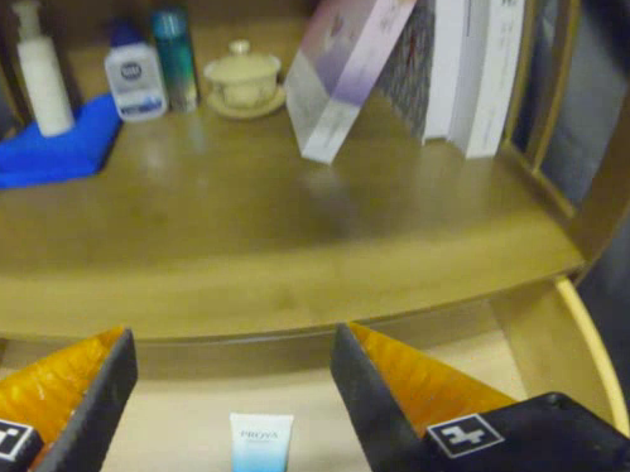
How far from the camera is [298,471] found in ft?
0.829

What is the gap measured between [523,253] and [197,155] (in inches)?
11.97

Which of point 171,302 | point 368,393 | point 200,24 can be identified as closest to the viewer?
point 368,393

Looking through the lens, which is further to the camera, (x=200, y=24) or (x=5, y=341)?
(x=200, y=24)

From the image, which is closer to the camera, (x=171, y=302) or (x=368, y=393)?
(x=368, y=393)

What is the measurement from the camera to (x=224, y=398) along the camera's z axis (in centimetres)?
29.7

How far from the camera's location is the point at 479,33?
0.277 meters

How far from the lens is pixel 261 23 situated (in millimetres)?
400

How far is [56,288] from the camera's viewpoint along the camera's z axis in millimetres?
245

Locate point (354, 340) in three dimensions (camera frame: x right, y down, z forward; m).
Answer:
(0.015, 0.043, 0.142)

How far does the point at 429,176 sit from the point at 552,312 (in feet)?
0.568

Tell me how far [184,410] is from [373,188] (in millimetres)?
256

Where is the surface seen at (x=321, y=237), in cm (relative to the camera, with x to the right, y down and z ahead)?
(0.5, 0.2, 29.0)

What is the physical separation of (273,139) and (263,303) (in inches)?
8.44

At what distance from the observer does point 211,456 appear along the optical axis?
0.847ft

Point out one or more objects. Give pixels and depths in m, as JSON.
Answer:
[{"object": "countertop", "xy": [229, 244], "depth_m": 0.286}]

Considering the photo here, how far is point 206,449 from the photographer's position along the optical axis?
0.262m

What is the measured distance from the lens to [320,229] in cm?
29.7
